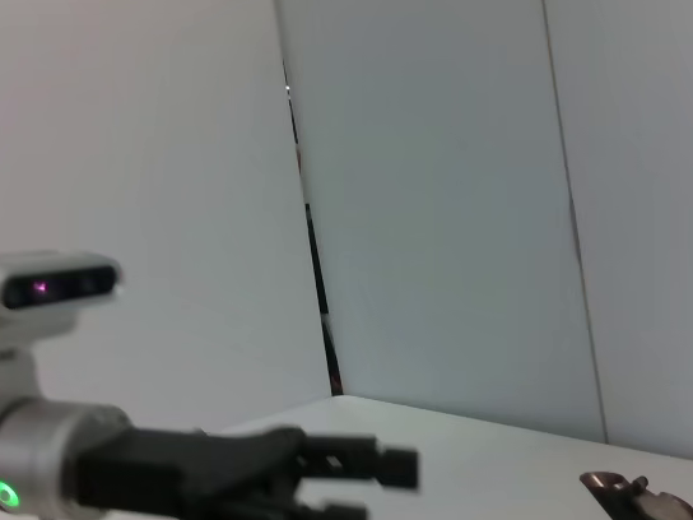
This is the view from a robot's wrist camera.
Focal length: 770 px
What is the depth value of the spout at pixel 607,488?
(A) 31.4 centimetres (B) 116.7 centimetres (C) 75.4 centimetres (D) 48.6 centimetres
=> (A)
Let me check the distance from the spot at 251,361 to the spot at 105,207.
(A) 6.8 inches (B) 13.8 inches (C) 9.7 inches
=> (C)
